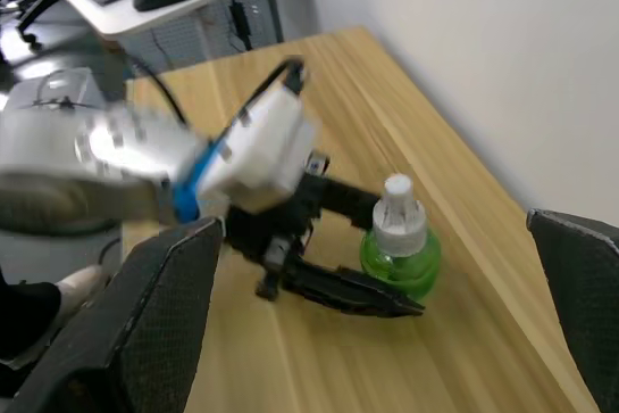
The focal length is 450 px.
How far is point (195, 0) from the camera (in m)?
0.787
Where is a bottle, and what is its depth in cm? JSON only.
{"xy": [402, 250], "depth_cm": 26.2}
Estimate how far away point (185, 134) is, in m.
0.257
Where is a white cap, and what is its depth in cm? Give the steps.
Location: (400, 216)
Edges: (399, 174), (399, 256)
Size in the image = 256 - 174 = 82 px
True size: about 4.9 cm
Distance from the camera = focal length * true size / size in the image = 450 * 4.9 / 82 = 26.9 cm
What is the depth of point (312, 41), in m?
0.556
